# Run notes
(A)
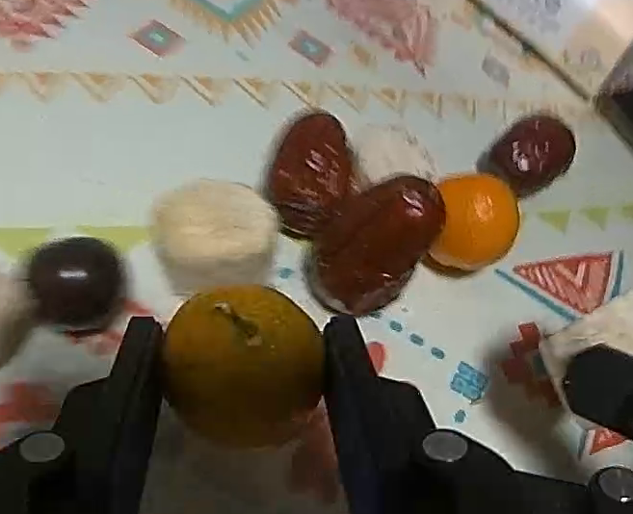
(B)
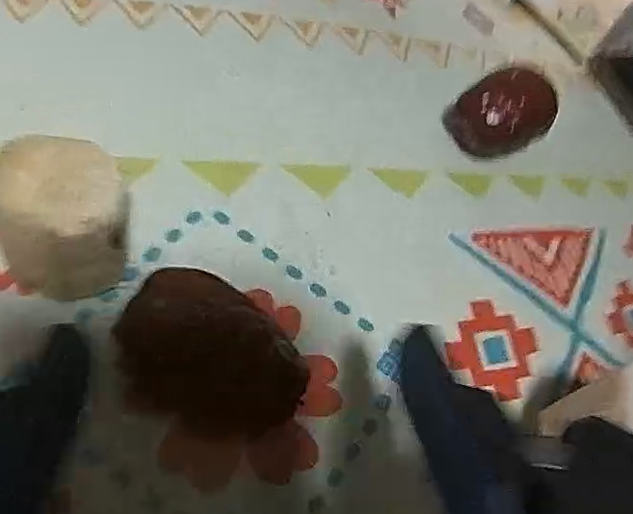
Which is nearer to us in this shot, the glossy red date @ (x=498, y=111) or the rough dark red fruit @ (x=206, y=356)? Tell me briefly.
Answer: The rough dark red fruit is closer.
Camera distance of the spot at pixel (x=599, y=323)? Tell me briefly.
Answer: About 20.2 cm from the camera.
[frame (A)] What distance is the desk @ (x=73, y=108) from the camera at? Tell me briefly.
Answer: About 19.2 cm.
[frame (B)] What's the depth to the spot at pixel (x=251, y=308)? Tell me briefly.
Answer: I'd estimate 13.0 cm.
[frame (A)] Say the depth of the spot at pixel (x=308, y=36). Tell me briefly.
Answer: 26.4 cm, roughly.
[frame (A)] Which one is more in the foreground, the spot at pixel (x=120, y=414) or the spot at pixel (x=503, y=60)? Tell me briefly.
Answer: It's the spot at pixel (x=120, y=414).
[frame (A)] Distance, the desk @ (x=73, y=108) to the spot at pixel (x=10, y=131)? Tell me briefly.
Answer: About 2.5 cm.
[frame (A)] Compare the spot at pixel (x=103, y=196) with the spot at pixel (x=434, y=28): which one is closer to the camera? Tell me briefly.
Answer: I'd say the spot at pixel (x=103, y=196).
